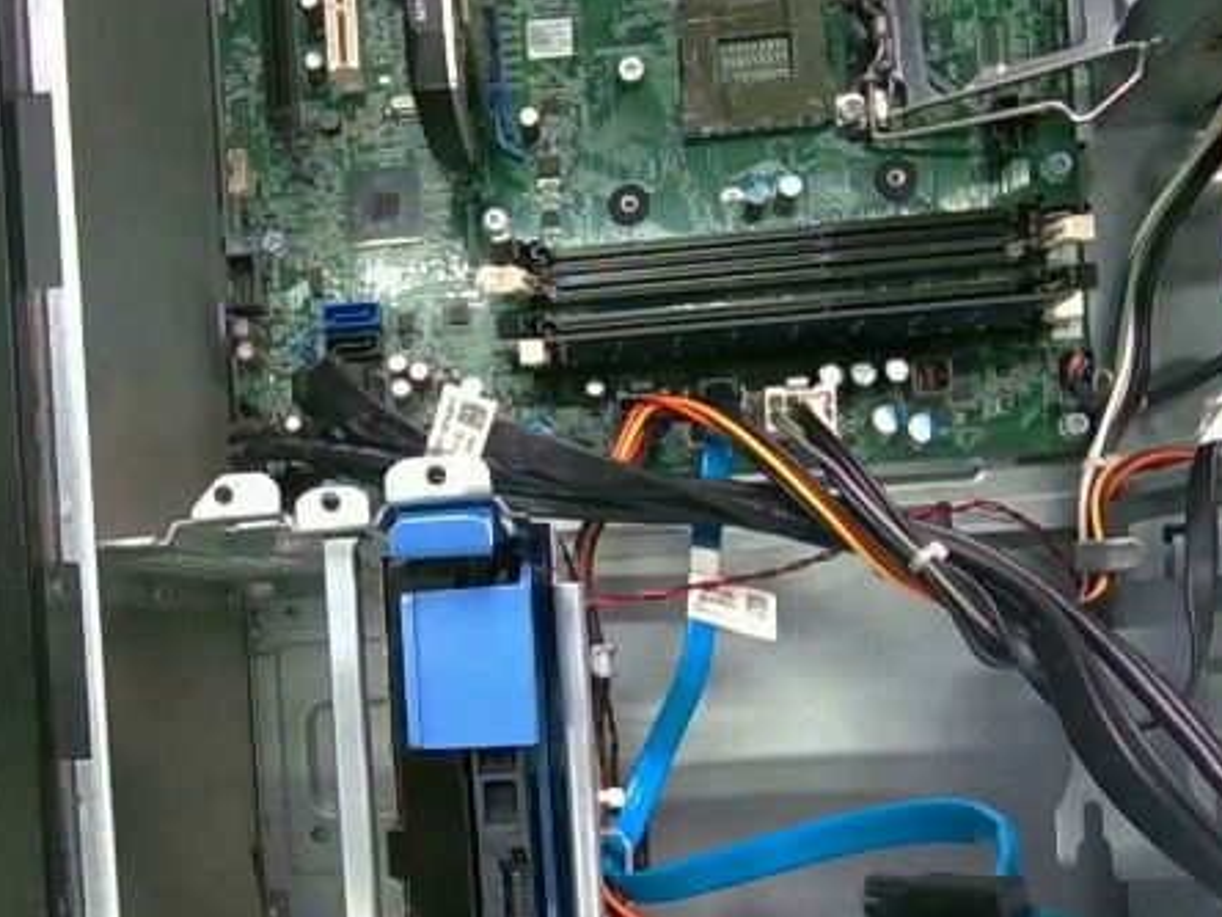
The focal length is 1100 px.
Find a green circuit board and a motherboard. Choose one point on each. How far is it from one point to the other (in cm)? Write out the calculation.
Green circuit board: at (353, 218), depth ~ 32.4 cm
Motherboard: at (568, 183), depth ~ 31.9 cm
Offset across the image ~ 6.4 cm
Depth offset = 32.4 - 31.9 = 0.5 cm
Total distance = sqrt(offset across the image**2 + depth offset**2) = sqrt(6.4**2 + 0.5**2) = 6.4 cm
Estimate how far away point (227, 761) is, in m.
0.31
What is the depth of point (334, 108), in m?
0.33
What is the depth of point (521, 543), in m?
0.19
